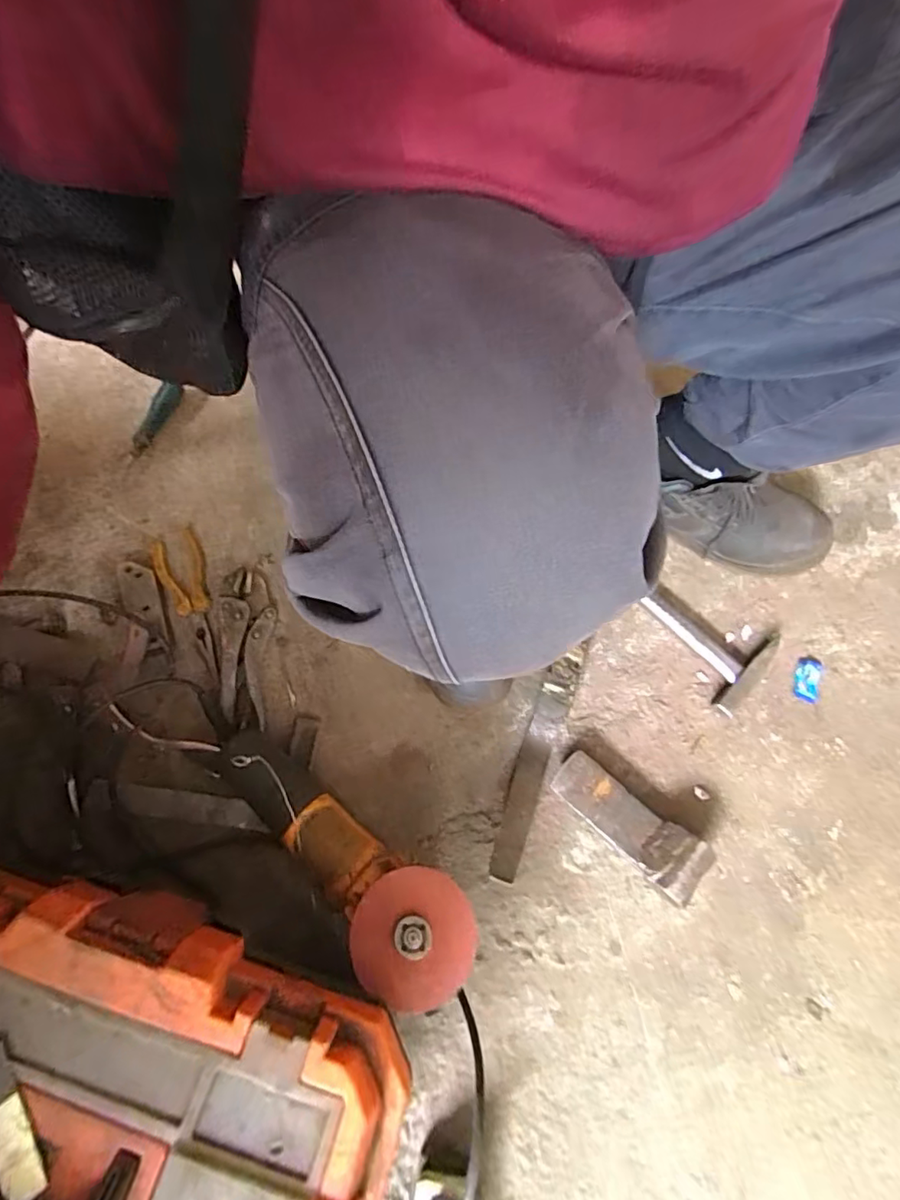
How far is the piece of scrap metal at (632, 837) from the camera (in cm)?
54.2
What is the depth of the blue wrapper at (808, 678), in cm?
62.3
